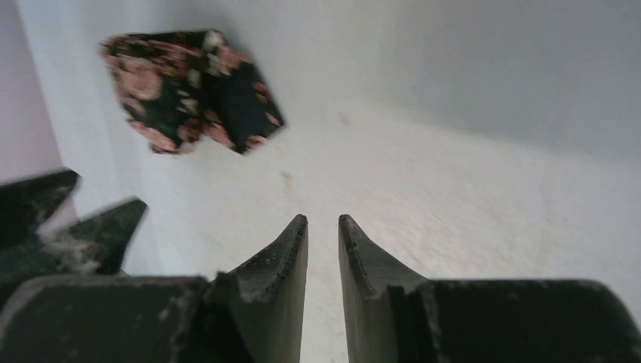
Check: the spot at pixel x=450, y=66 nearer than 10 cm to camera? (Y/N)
N

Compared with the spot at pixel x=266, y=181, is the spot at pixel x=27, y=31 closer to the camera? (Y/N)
N

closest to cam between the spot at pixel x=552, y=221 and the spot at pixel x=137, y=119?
the spot at pixel x=552, y=221

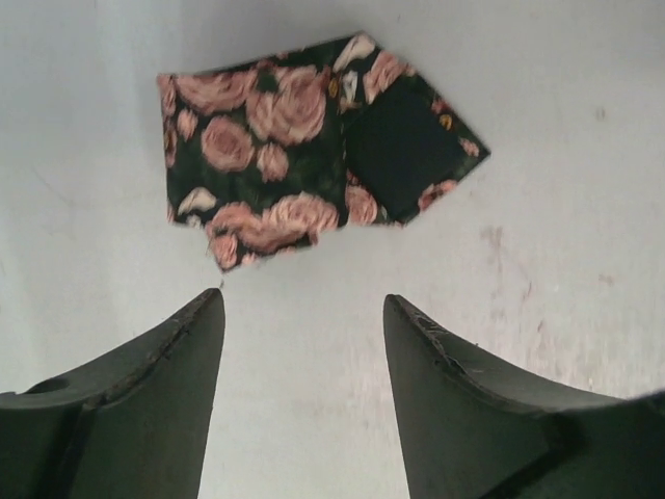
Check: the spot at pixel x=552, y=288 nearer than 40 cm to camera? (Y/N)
Y

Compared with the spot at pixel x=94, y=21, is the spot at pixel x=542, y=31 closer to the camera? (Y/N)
Y

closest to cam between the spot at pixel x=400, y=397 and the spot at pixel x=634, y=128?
the spot at pixel x=400, y=397

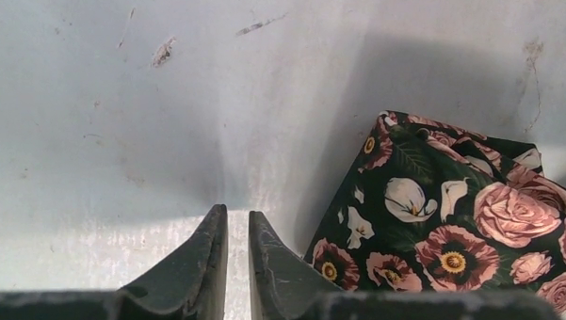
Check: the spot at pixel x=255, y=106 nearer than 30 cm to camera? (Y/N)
Y

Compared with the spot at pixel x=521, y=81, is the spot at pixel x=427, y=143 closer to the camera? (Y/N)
Y

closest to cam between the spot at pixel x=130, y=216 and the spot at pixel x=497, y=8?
the spot at pixel x=130, y=216

